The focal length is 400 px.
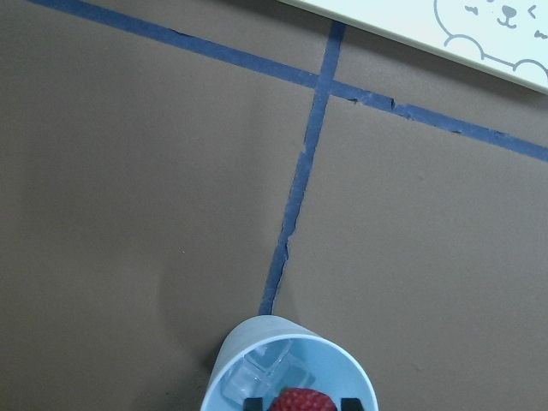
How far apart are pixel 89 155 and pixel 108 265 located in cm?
6.6

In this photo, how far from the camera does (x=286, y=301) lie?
25.1cm

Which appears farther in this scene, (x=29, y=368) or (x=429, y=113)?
(x=429, y=113)

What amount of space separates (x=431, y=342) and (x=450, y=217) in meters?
0.085

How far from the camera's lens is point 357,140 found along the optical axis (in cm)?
26.2

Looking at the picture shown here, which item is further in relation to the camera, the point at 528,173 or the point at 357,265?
the point at 528,173

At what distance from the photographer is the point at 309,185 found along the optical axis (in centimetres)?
25.6

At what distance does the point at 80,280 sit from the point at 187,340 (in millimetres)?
73

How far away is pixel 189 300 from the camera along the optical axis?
0.242 m

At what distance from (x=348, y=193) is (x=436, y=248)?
71 millimetres

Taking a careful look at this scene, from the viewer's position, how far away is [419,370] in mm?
263

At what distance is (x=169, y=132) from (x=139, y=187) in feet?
0.127

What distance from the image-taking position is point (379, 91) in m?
0.265

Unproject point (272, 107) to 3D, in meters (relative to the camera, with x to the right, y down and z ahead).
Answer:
(-0.001, -0.064, 0.254)

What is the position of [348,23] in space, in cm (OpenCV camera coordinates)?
(4.9, -12.1, 26.0)

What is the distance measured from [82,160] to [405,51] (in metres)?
0.219

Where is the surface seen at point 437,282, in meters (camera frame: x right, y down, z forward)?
(0.109, 0.050, 0.267)

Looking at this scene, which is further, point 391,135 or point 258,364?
point 391,135

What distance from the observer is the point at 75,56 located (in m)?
0.237

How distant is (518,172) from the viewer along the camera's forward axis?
0.915 ft

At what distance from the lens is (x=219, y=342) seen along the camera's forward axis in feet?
0.799
